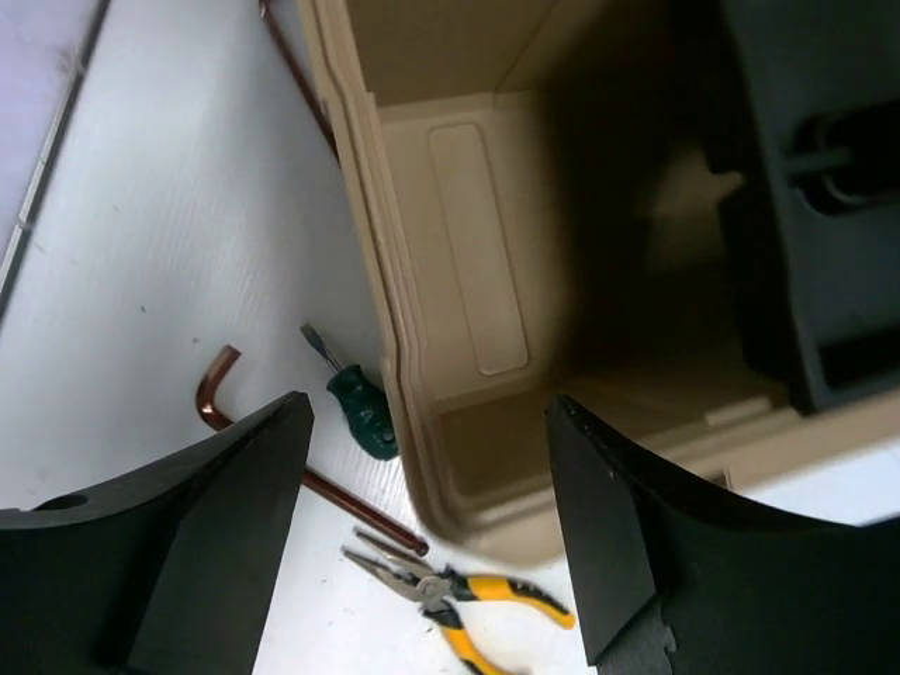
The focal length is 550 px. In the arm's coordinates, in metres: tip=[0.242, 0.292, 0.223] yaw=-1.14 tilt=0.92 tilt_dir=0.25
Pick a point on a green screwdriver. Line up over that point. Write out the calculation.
Green screwdriver: pixel (363, 401)
Where the gripper would land: (408, 397)
Offset right in the picture ≈ -0.003 m
Offset up in the picture ≈ -0.015 m
Picture right, in the arm's axes = (cos(yaw), sin(yaw)) = (cos(-1.14), sin(-1.14)) = (0.418, -0.909)
Picture up, in the arm's axes = (-sin(yaw), cos(yaw)) = (0.909, 0.418)
Move = offset right × picture right + offset up × picture up = -0.003 × (0.418, -0.909) + (-0.015) × (0.909, 0.418) = (-0.015, -0.004) m
Target = tip + move = (0.242, 0.292) + (-0.015, -0.004) = (0.227, 0.288) m
Length of the move = √((-0.015)² + (-0.004)²) = 0.016 m
Lined up already (within 0.02 m)? 0.016 < 0.02, so yes
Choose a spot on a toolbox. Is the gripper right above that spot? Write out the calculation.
Toolbox: pixel (532, 189)
Where the gripper would land: (408, 397)
Offset right in the picture ≈ 0.110 m
Offset up in the picture ≈ 0.124 m
Picture right, in the arm's axes = (cos(yaw), sin(yaw)) = (cos(-1.14), sin(-1.14)) = (0.418, -0.909)
Picture up, in the arm's axes = (-sin(yaw), cos(yaw)) = (0.909, 0.418)
Move = offset right × picture right + offset up × picture up = 0.110 × (0.418, -0.909) + 0.124 × (0.909, 0.418) = (0.159, -0.048) m
Target = tip + move = (0.242, 0.292) + (0.159, -0.048) = (0.401, 0.244) m
Length of the move = √(0.159² + (-0.048)²) = 0.166 m
Lined up (within 0.02 m)? 0.166 ≥ 0.02, so no
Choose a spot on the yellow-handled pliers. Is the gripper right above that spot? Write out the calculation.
Yellow-handled pliers: pixel (419, 584)
Where the gripper would land: (408, 397)
Offset right in the picture ≈ 0.036 m
Offset up in the picture ≈ -0.135 m
Picture right, in the arm's axes = (cos(yaw), sin(yaw)) = (cos(-1.14), sin(-1.14)) = (0.418, -0.909)
Picture up, in the arm's axes = (-sin(yaw), cos(yaw)) = (0.909, 0.418)
Move = offset right × picture right + offset up × picture up = 0.036 × (0.418, -0.909) + (-0.135) × (0.909, 0.418) = (-0.108, -0.089) m
Target = tip + move = (0.242, 0.292) + (-0.108, -0.089) = (0.134, 0.203) m
Length of the move = √((-0.108)² + (-0.089)²) = 0.140 m
Lined up (within 0.02 m)? 0.140 ≥ 0.02, so no
